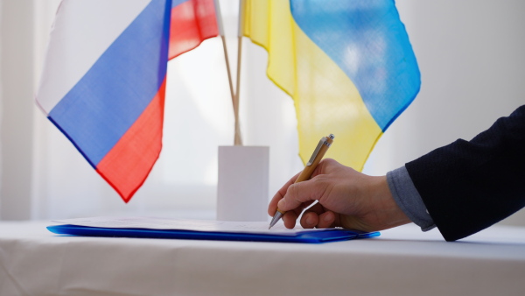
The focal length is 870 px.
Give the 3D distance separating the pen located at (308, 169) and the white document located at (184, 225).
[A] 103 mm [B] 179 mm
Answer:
[B]
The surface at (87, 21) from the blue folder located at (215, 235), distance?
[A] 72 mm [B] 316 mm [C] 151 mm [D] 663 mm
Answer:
[D]
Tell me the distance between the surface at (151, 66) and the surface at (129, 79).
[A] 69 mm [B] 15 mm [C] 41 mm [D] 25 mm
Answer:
[C]
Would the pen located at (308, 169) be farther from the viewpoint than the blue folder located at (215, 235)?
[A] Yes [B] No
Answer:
[A]
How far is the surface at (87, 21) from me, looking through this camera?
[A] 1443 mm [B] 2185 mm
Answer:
[A]
